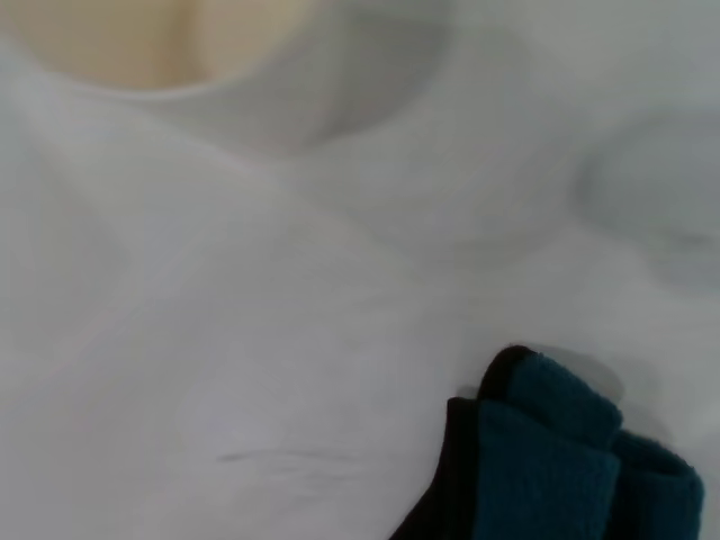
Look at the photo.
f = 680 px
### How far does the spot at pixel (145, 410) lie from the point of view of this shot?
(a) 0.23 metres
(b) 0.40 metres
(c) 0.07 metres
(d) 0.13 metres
(a)

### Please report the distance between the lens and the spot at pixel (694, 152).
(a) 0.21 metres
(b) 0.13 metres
(a)

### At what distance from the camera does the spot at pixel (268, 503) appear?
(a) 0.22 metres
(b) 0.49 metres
(a)

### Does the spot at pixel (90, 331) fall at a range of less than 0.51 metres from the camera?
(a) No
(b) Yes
(b)

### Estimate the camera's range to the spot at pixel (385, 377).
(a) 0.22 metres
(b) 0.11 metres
(a)

